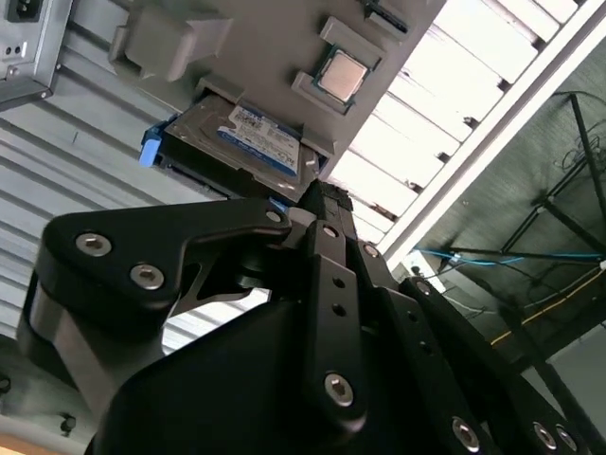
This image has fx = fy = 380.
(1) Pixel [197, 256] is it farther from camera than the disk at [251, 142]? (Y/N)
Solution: N.
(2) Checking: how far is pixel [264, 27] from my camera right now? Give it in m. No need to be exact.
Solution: 0.31 m.
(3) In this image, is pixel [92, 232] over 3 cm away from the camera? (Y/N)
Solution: Y.
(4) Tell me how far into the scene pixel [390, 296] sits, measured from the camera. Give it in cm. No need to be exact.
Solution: 10 cm.
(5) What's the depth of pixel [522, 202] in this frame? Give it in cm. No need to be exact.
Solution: 130 cm.
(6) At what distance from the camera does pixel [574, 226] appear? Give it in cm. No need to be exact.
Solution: 113 cm.
